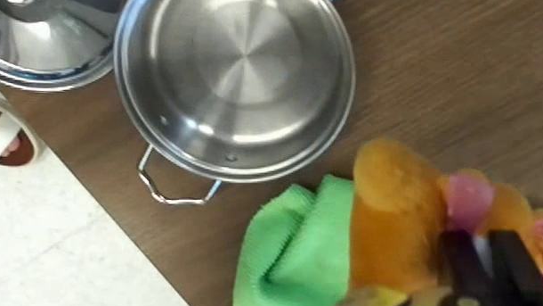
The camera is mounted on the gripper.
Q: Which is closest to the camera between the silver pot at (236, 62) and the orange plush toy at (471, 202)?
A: orange plush toy
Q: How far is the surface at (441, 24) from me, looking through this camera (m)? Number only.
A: 0.290
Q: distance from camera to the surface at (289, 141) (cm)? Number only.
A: 31.3
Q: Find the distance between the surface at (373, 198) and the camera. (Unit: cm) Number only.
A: 17.1
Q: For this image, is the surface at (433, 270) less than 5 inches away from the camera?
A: no
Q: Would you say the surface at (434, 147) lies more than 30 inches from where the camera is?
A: no
